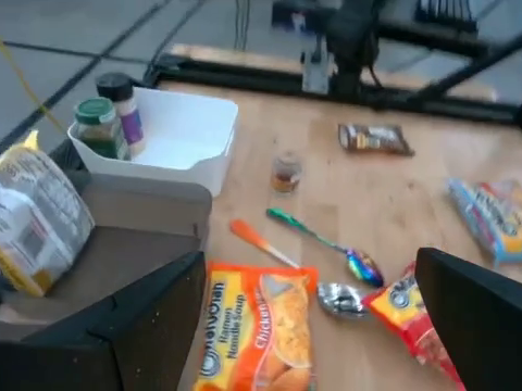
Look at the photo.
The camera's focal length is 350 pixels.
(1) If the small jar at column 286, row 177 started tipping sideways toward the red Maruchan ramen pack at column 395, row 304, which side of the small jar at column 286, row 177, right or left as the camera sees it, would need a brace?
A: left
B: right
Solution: B
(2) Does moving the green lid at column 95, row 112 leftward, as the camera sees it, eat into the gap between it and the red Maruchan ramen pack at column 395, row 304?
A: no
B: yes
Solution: A
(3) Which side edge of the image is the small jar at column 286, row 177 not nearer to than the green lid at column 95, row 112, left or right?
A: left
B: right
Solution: A
